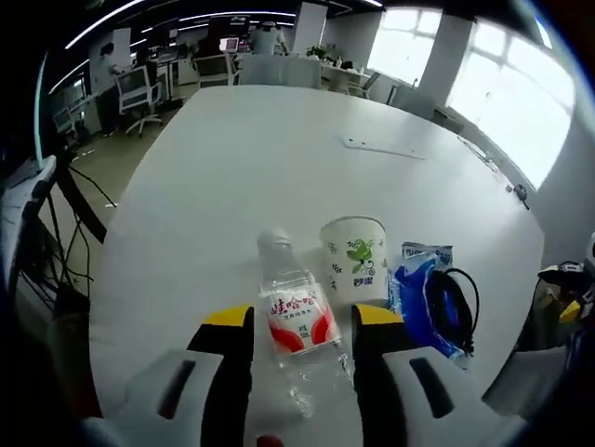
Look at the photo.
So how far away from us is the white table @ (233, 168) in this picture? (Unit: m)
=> Estimated at 0.302 metres.
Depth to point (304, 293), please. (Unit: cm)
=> The depth is 13.7 centimetres.
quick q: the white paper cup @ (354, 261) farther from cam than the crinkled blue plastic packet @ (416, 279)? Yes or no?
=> no
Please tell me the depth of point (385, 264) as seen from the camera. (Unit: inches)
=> Point (385, 264) sits about 6.8 inches away.
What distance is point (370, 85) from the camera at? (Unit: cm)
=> 214.4 centimetres from the camera.
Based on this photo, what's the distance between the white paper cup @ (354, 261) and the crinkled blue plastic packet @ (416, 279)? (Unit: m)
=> Close to 0.094 metres.
